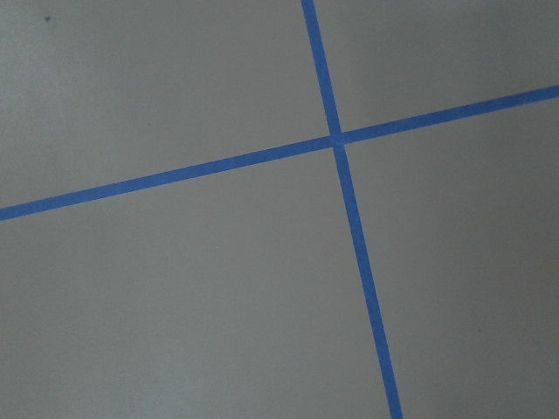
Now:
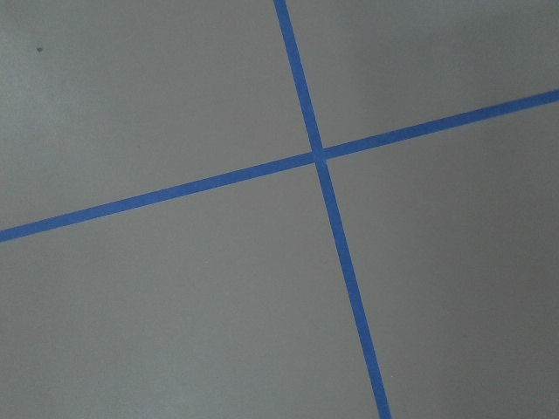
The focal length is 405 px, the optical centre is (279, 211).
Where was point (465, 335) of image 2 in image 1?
[480, 330]
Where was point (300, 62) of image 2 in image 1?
[320, 41]
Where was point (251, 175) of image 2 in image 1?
[266, 158]
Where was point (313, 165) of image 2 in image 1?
[330, 149]
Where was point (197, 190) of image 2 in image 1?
[210, 172]
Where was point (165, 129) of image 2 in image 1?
[178, 107]
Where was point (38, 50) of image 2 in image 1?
[46, 19]
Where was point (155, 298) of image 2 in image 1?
[163, 282]
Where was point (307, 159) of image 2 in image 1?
[324, 143]
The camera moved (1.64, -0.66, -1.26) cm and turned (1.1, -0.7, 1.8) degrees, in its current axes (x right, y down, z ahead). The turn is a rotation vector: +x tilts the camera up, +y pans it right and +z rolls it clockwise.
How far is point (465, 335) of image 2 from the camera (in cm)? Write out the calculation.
Match in image 1: (480, 330)
Lens distortion: small
Corrected for the turn = (480, 330) rotated by (-1.1, 0.7, -1.8) degrees = (491, 333)
Shift in x = 491 − 465 = 26 px
Pixels from centre = 491 − 279 = 212 px
Depth = (focal length × move right − pixels from centre × move ahead) ÷ shift = (405 × 1.64 − 212 × (-1.26)) ÷ 26 = (664.2 − (-267.12)) ÷ 26 = 931.32 ÷ 26 = 35.8 cm
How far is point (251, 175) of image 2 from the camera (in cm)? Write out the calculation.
Match in image 1: (266, 158)
Lens distortion: small
Corrected for the turn = (266, 158) rotated by (-1.1, 0.7, -1.8) degrees = (269, 166)
Shift in x = 269 − 251 = 18 px
Pixels from centre = 269 − 279 = -10 px
Depth = (focal length × move right − pixels from centre × move ahead) ÷ shift = (405 × 1.64 − (-10) × (-1.26)) ÷ 18 = (664.2 − 12.6) ÷ 18 = 651.6 ÷ 18 = 36.2 cm
